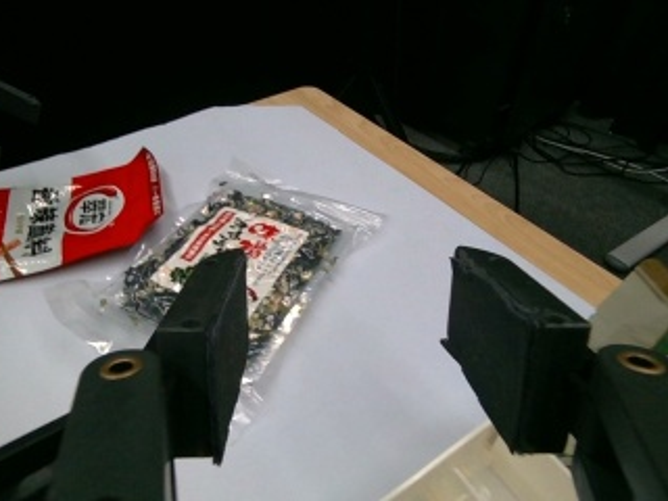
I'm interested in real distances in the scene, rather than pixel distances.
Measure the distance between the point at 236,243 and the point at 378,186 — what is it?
187 millimetres

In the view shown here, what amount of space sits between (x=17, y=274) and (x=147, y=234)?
0.119 metres

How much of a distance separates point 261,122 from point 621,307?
20.08 inches

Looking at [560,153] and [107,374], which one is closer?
[107,374]

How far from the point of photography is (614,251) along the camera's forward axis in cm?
140.9

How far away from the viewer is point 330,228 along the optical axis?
17.83 inches

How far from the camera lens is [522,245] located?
1.578ft

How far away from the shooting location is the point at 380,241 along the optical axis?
1.512ft

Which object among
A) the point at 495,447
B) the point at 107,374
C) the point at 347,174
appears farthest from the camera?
the point at 347,174

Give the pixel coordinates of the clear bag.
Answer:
(272, 251)

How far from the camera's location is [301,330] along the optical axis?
1.247ft

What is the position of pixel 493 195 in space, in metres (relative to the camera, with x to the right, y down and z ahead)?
(0.564, -0.197, 1.640)

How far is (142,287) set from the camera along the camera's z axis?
386mm

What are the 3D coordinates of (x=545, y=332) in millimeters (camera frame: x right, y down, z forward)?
(32, 12, 70)

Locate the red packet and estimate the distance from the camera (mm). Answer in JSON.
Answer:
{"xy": [34, 228], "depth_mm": 445}

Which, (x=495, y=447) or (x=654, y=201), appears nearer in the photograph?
(x=495, y=447)

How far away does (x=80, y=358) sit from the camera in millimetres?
353

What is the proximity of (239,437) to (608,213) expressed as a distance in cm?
164.2

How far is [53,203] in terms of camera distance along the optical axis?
475 mm
